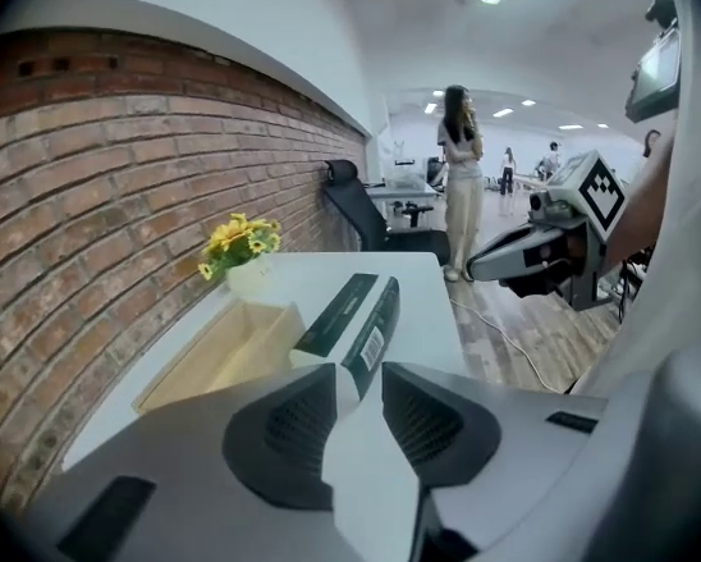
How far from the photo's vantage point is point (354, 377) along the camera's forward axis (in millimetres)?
177

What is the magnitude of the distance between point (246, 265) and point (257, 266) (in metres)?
0.030

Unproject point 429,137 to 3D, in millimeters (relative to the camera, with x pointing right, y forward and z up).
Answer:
(1688, 3376, 3117)

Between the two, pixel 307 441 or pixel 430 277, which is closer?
pixel 307 441

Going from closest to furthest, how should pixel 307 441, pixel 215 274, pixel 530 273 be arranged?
pixel 307 441 → pixel 530 273 → pixel 215 274

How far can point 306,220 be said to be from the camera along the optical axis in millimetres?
1010

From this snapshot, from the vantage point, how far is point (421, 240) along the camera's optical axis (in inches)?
48.24

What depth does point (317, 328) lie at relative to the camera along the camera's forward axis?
0.216 meters

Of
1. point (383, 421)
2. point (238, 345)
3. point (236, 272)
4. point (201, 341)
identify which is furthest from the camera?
point (236, 272)

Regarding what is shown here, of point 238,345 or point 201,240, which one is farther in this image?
point 201,240

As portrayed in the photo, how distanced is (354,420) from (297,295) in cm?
28.6

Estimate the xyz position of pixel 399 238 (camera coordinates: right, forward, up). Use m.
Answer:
(0.327, 1.237, 0.281)

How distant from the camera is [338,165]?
1105mm

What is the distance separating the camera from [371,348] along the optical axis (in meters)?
0.202

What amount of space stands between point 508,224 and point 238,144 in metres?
3.919

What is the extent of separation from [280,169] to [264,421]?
0.920 metres

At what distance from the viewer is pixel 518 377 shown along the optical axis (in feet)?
2.733

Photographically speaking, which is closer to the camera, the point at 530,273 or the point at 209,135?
the point at 530,273

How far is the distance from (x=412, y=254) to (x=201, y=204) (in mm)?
604

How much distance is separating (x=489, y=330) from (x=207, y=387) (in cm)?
150.5

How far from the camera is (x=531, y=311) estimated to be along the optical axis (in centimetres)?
118.5

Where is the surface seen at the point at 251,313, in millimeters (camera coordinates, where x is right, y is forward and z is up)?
(-168, 309, -55)

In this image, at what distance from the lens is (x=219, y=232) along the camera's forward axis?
38.4cm
